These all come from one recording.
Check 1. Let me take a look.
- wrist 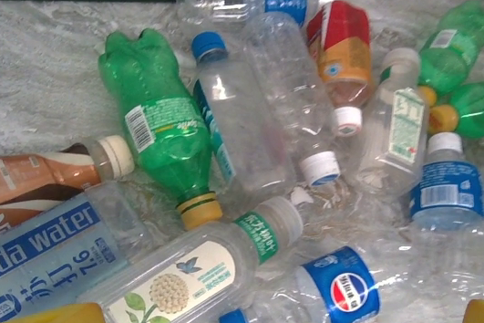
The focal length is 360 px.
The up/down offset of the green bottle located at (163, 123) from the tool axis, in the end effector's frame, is 0.3 centimeters up.
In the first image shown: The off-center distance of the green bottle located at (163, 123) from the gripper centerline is 8.5 centimeters to the left.
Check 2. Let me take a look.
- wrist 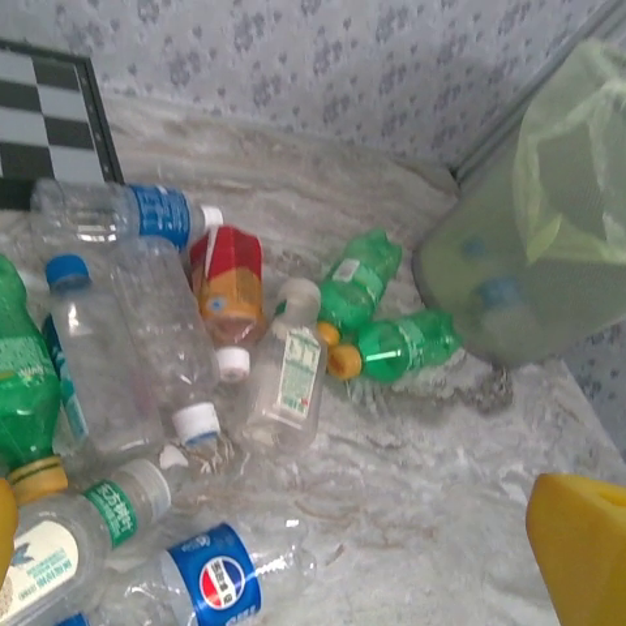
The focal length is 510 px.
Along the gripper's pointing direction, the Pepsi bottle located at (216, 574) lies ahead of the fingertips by 13.0 centimeters.
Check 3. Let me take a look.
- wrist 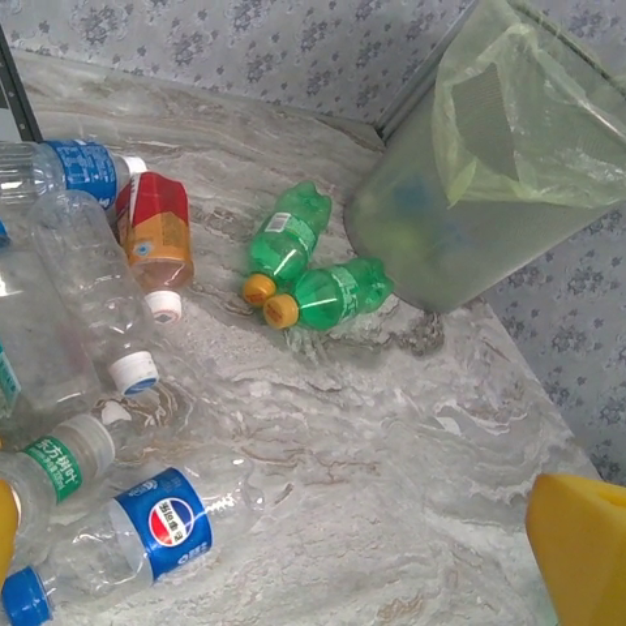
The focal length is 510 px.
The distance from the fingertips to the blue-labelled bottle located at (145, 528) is 22.3 centimeters.
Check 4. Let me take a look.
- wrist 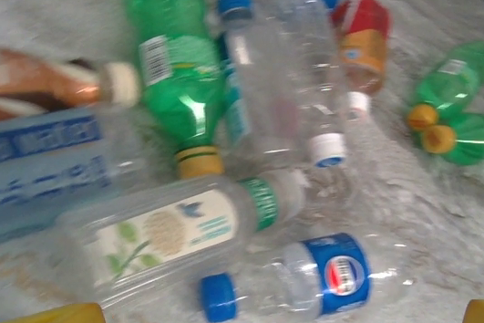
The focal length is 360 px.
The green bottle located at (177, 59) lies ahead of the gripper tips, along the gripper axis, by 18.0 centimeters.
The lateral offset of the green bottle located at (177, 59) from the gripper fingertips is 6.9 centimeters to the left.
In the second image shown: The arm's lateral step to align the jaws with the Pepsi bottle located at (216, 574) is 2.9 centimeters to the left.
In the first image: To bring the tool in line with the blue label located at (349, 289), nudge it right.
